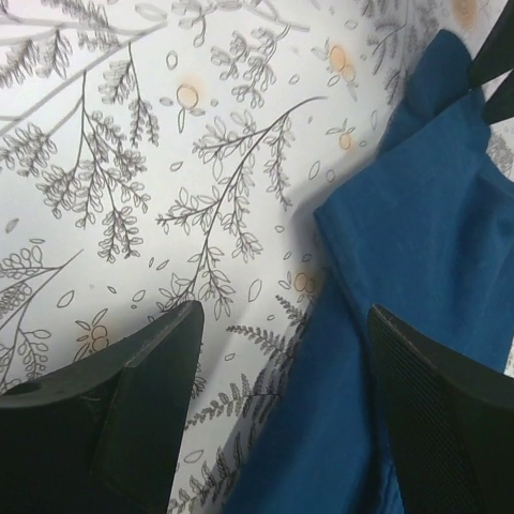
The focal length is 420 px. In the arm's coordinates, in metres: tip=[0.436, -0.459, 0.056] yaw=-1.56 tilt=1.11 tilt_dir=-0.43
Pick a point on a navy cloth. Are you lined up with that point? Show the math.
Navy cloth: at (429, 236)
Spot straight below the gripper: (231, 308)
Offset right in the picture ≈ 0.104 m
Offset up in the picture ≈ 0.037 m
Picture right, in the arm's axes = (cos(yaw), sin(yaw)) = (cos(-1.56), sin(-1.56)) = (0.011, -1.000)
Picture up, in the arm's axes = (-sin(yaw), cos(yaw)) = (1.000, 0.011)
Move = offset right × picture right + offset up × picture up = 0.104 × (0.011, -1.000) + 0.037 × (1.000, 0.011) = (0.038, -0.104) m
Target = tip + move = (0.436, -0.459) + (0.038, -0.104) = (0.474, -0.563) m
Length of the move = √(0.038² + (-0.104)²) = 0.111 m
Lined up (within 0.02 m)? 0.111 ≥ 0.02, so no
